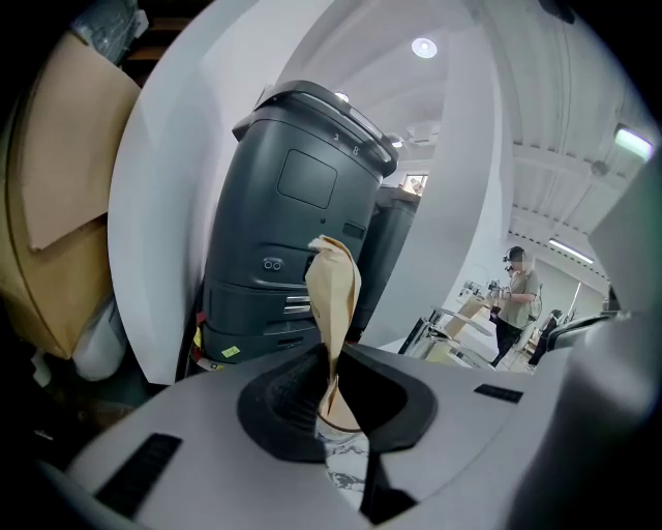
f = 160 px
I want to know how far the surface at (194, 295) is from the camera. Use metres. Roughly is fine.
0.69
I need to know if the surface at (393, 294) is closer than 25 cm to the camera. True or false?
false
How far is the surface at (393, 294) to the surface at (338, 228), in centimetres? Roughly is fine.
35
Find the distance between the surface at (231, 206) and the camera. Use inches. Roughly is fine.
14
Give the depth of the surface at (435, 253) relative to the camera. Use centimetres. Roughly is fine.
49
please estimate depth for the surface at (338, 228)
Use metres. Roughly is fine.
0.50
